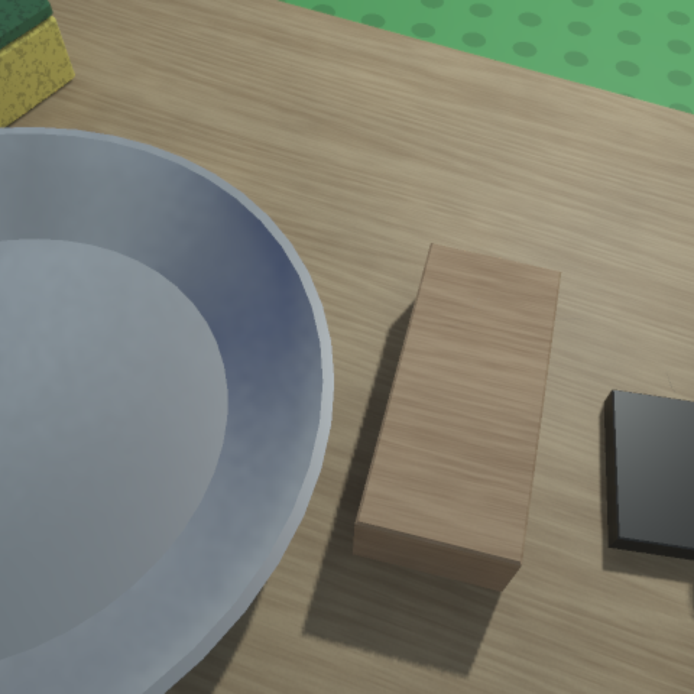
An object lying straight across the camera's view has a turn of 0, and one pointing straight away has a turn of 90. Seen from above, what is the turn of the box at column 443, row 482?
About 75 degrees
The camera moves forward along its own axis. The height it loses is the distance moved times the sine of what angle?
About 57 degrees
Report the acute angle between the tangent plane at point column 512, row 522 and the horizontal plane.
About 0 degrees
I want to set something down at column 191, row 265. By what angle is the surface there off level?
About 33 degrees
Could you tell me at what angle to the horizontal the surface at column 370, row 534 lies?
About 89 degrees
